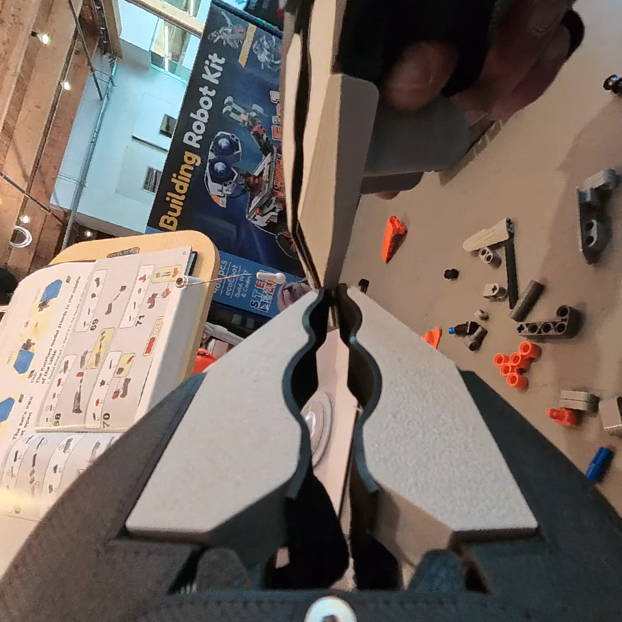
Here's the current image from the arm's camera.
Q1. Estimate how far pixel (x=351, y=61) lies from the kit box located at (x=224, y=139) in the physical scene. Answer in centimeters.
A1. 40.6

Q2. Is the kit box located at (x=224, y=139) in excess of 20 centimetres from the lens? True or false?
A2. True

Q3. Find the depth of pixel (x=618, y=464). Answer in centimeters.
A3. 16.2

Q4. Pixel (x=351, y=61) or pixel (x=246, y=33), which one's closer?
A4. pixel (x=351, y=61)

